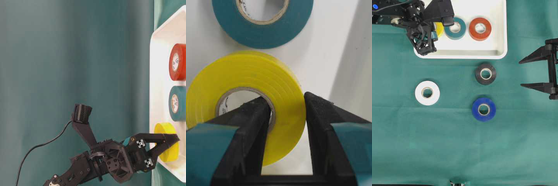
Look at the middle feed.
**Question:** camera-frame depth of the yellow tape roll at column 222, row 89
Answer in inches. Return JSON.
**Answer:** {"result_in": 4.9}

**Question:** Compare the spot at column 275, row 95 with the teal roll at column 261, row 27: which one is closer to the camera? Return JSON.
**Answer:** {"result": "spot at column 275, row 95"}

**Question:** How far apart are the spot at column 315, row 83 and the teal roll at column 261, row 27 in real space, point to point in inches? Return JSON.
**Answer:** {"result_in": 2.5}

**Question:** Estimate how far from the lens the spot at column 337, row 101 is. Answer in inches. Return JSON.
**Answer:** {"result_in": 5.9}

